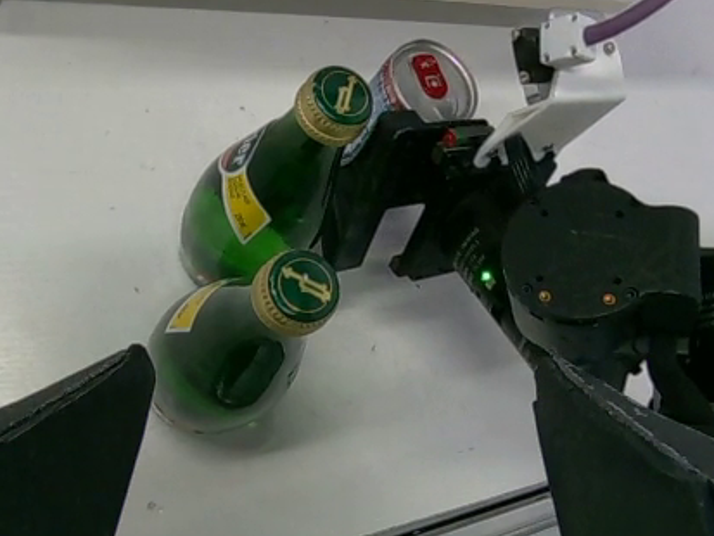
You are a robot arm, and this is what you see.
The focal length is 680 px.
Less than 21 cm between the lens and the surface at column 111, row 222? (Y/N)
N
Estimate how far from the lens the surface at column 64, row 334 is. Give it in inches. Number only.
14.3
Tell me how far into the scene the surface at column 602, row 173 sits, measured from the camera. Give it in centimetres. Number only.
27.2
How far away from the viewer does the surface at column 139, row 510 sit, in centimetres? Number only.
35.1
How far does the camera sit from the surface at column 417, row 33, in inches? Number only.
21.2
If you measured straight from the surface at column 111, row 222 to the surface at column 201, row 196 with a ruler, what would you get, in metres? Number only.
0.089
